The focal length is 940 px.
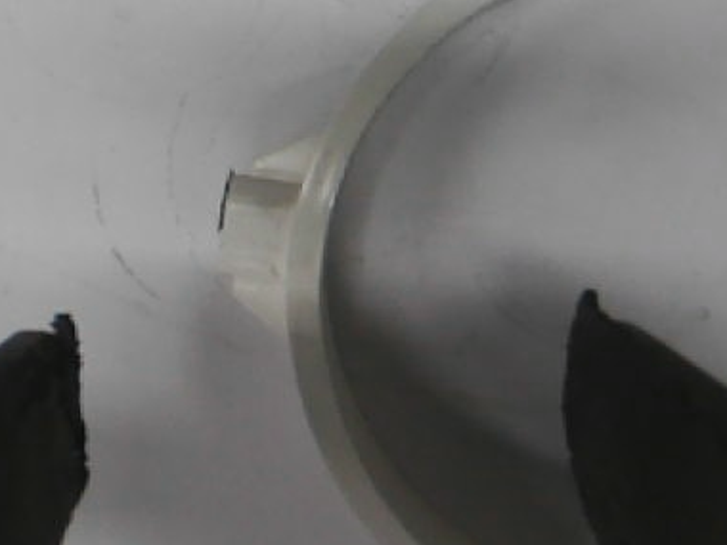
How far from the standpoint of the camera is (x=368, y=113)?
15.4cm

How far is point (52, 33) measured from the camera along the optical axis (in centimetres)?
16.6

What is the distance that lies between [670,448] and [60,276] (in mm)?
114

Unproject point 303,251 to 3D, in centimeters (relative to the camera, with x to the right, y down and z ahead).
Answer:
(-1.0, -0.3, 15.7)

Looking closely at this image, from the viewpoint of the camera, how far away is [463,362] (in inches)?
6.77

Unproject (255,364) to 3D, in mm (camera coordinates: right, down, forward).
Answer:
(-20, 17, 173)

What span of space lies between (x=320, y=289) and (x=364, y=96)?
0.034 meters

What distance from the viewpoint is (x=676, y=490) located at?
0.322 ft

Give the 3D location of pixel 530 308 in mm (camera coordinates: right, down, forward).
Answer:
(30, 6, 170)

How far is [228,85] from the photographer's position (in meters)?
0.166

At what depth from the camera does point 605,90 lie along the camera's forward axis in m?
0.165

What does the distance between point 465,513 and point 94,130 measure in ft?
0.316

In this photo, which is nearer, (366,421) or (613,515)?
(613,515)

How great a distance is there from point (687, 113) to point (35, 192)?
0.385ft

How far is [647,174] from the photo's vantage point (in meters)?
0.167

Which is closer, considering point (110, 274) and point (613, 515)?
point (613, 515)

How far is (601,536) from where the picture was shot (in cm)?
11.6

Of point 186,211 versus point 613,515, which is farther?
point 186,211

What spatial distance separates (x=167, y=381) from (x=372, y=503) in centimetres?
4.4

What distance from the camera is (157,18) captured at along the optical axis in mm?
165

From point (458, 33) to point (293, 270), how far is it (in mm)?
51
